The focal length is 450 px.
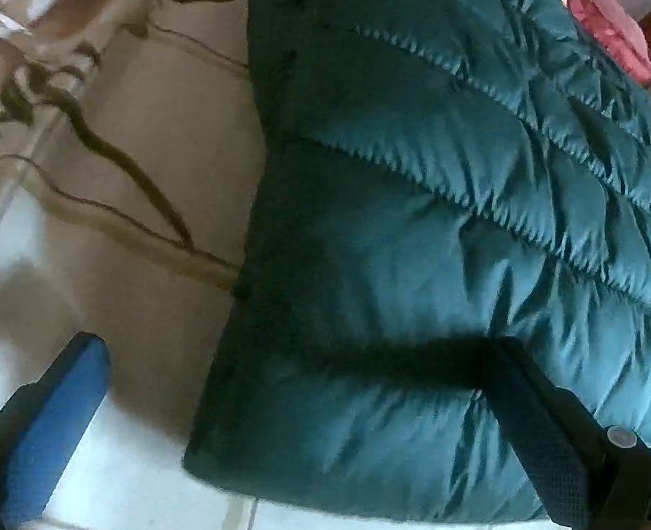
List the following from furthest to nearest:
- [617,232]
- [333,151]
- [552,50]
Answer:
[552,50] → [617,232] → [333,151]

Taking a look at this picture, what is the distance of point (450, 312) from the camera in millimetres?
104

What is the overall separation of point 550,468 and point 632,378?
76 mm

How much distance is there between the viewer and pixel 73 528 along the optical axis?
0.310 feet

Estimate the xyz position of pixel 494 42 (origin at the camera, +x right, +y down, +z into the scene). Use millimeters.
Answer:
(59, -74, 132)

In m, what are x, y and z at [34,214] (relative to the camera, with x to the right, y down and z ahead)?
(-0.089, -0.014, 0.117)

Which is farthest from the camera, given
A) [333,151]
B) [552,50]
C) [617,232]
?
[552,50]

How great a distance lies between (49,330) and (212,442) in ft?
0.194

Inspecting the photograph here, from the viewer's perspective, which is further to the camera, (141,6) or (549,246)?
(141,6)

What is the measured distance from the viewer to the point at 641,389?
12.5 cm

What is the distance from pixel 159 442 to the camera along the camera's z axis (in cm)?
11.7

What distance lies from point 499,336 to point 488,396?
0.015m

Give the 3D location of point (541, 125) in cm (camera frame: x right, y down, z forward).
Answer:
(7.1, -4.3, 12.9)

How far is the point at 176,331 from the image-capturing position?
0.133 m

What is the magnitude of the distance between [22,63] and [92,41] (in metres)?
0.030

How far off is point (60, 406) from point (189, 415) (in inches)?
1.96

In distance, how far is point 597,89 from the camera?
0.521ft

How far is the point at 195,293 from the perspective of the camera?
14.0 cm

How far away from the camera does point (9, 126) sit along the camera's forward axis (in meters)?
0.124

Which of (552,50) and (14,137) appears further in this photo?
(552,50)

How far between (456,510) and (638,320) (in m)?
0.087

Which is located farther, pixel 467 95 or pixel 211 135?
pixel 211 135

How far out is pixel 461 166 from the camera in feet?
0.362
